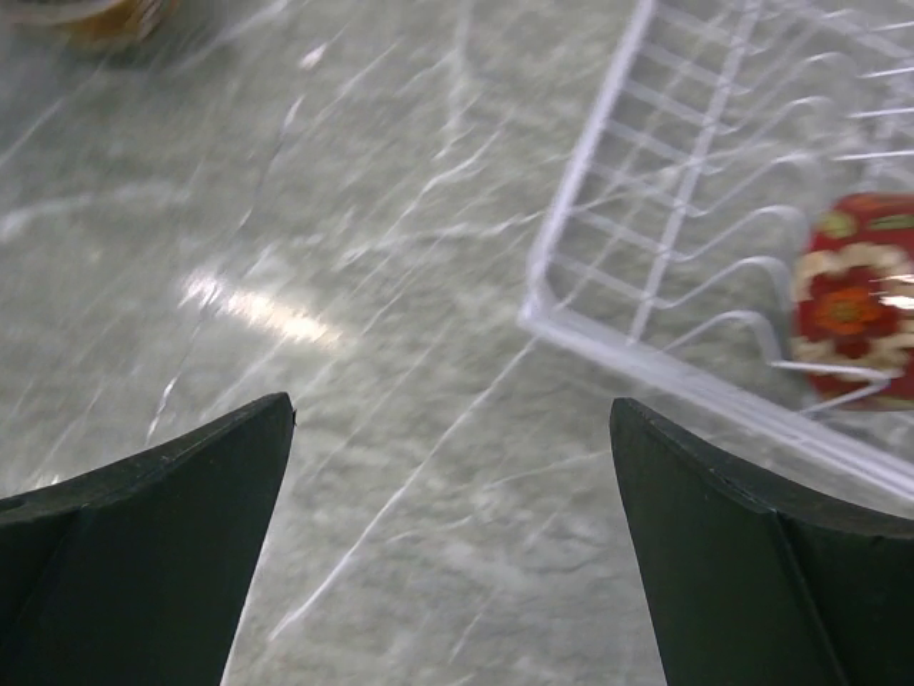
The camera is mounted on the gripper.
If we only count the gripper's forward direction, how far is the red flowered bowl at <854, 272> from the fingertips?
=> 10.6 centimeters.
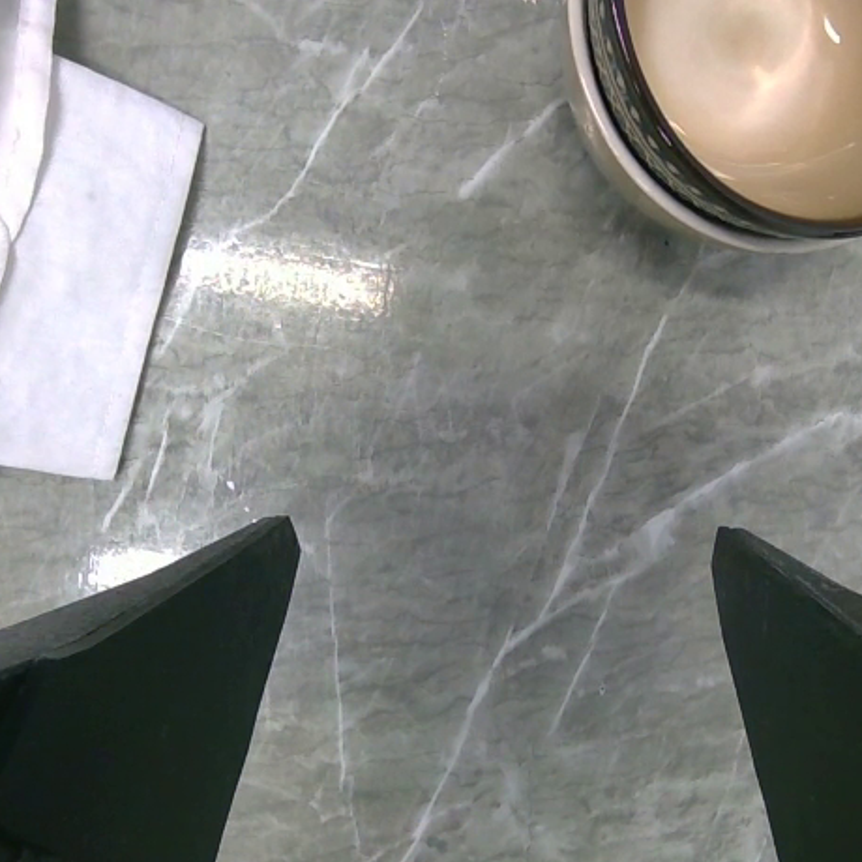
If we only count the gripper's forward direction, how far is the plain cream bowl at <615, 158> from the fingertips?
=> 9.0 centimeters.
